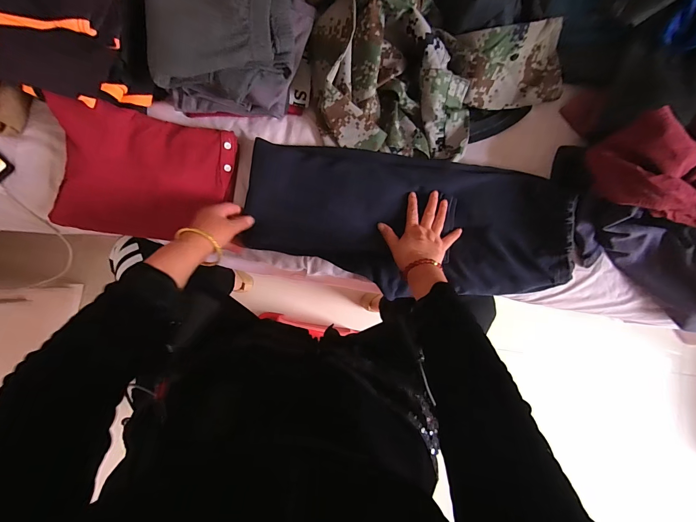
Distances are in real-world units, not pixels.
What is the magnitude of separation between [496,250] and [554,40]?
392 millimetres

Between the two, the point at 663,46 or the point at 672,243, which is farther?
the point at 672,243

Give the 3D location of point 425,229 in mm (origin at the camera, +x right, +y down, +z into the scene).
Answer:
(129, -53, 545)

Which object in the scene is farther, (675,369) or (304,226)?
(675,369)

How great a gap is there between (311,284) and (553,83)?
768 mm

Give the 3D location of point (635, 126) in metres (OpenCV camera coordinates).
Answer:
(0.449, -0.210, 0.509)

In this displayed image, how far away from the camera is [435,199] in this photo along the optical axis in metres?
0.572

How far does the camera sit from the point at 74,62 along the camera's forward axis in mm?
440

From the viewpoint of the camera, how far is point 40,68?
17.27 inches

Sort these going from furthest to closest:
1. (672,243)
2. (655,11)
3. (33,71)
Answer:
1. (672,243)
2. (655,11)
3. (33,71)

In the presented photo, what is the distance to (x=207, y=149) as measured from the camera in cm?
52.9

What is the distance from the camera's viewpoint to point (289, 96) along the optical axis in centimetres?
53.9

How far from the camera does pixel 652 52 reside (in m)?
0.522

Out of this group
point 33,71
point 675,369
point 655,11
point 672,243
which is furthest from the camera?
point 675,369

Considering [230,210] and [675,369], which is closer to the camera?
[230,210]

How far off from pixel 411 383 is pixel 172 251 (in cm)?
37.1

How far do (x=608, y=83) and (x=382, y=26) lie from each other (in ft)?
1.321

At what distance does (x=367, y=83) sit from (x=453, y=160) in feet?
0.629

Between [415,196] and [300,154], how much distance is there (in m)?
0.211

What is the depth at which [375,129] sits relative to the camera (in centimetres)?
53.6

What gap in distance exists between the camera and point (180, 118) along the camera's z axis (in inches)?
21.93

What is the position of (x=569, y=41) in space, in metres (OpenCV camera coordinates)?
(0.414, -0.410, 0.609)

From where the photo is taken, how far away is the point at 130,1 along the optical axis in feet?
1.522
